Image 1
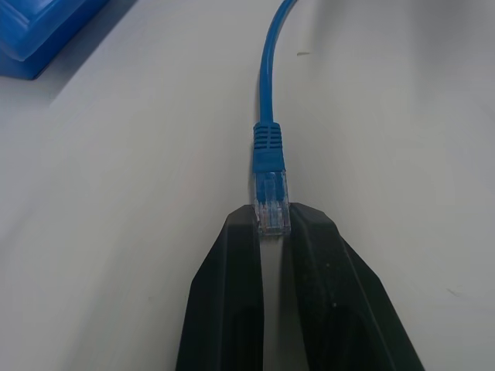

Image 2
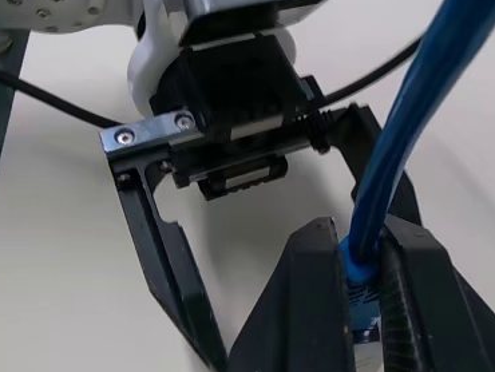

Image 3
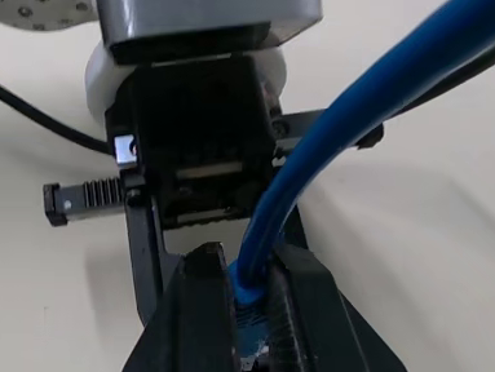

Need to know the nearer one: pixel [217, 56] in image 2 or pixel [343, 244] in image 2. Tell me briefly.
Should be pixel [343, 244] in image 2.
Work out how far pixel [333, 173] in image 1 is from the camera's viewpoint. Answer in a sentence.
I'd say 0.10 meters.
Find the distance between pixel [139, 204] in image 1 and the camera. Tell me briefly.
0.10 meters, roughly.
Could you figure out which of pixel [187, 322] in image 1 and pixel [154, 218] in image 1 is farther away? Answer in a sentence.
It would be pixel [154, 218] in image 1.
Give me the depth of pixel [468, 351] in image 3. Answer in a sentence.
I'd say 0.17 meters.
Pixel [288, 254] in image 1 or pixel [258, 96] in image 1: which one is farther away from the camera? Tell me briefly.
Pixel [258, 96] in image 1.
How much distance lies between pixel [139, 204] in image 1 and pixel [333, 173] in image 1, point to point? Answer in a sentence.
My estimate is 0.07 meters.
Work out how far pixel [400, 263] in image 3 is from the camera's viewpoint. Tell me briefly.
Maybe 0.20 meters.
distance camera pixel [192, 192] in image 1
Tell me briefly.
Around 0.10 meters.
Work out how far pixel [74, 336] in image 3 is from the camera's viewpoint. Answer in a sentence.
That's 0.16 meters.
